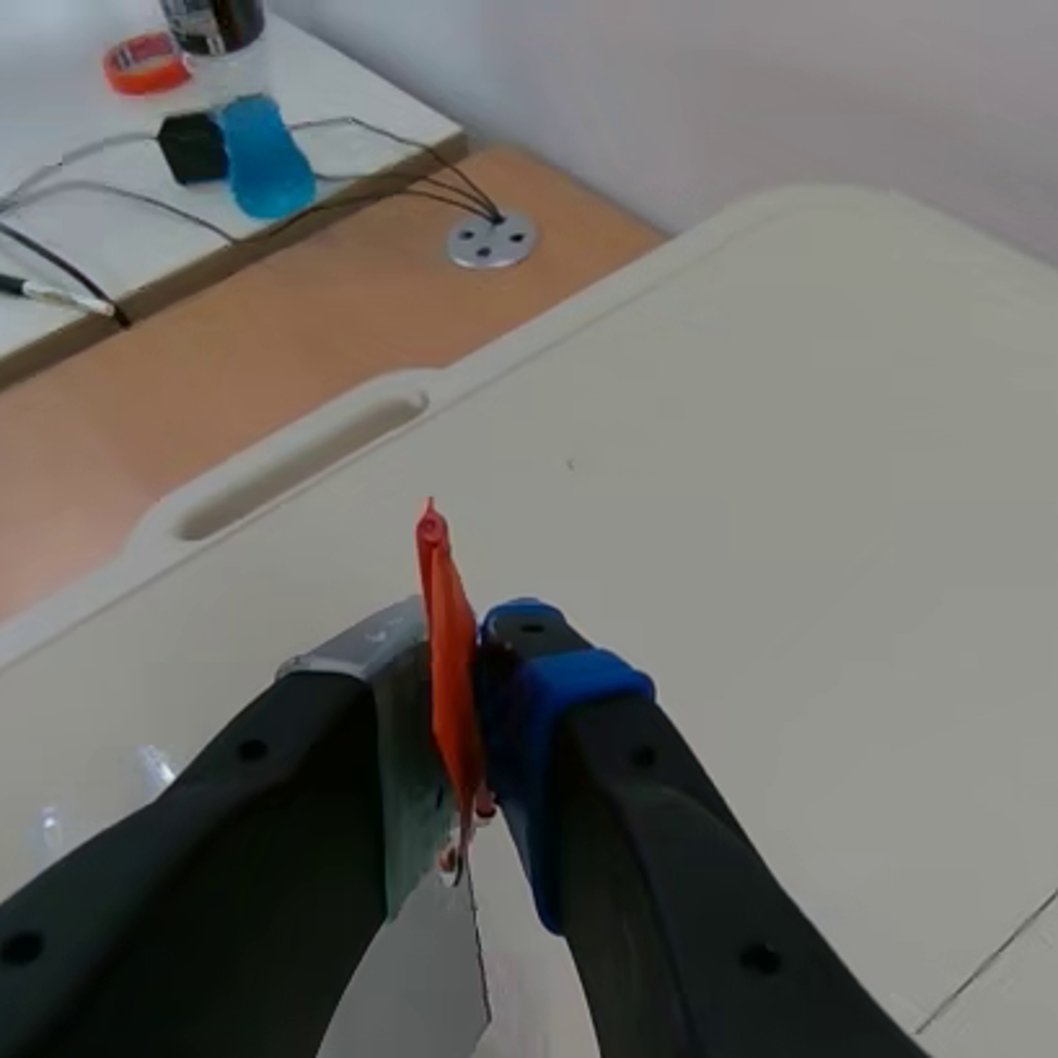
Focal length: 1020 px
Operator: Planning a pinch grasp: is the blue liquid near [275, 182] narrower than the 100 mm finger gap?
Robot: Yes.
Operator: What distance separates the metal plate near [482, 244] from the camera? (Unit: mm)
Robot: 809 mm.
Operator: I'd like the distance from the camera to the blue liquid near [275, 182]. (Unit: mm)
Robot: 834 mm.
